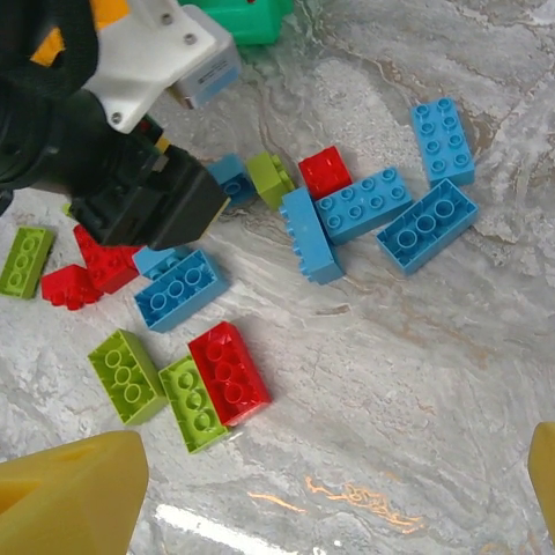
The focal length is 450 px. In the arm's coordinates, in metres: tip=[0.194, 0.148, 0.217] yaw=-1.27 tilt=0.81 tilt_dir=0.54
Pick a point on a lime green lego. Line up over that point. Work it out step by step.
Lime green lego: at (26, 259)
Going straight down, the gripper lands at: (418, 440)
Error right in the picture ≈ -0.322 m
Error up in the picture ≈ 0.151 m
Picture right, in the arm's axes = (cos(yaw), sin(yaw)) = (cos(-1.27), sin(-1.27)) = (0.296, -0.955)
Picture up, in the arm's axes = (-sin(yaw), cos(yaw)) = (0.955, 0.296)
Move = error right · picture right + error up · picture up = -0.322 · (0.296, -0.955) + 0.151 · (0.955, 0.296) = (0.049, 0.352) m
Target = tip + move = (0.194, 0.148) + (0.049, 0.352) = (0.243, 0.500) m
Distance to move = √(0.049² + 0.352²) = 0.355 m
Lined up to begin with (within 0.02 m)? 0.355 ≥ 0.02, so no
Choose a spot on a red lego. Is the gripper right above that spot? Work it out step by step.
Red lego: at (236, 390)
Going straight down, the gripper lands at: (418, 440)
Error right in the picture ≈ -0.117 m
Error up in the picture ≈ 0.033 m
Picture right, in the arm's axes = (cos(yaw), sin(yaw)) = (cos(-1.27), sin(-1.27)) = (0.296, -0.955)
Picture up, in the arm's axes = (-sin(yaw), cos(yaw)) = (0.955, 0.296)
Move = error right · picture right + error up · picture up = -0.117 · (0.296, -0.955) + 0.033 · (0.955, 0.296) = (-0.003, 0.122) m
Target = tip + move = (0.194, 0.148) + (-0.003, 0.122) = (0.191, 0.270) m
Distance to move = √((-0.003)² + 0.122²) = 0.122 m
Lined up (within 0.02 m)? 0.122 ≥ 0.02, so no
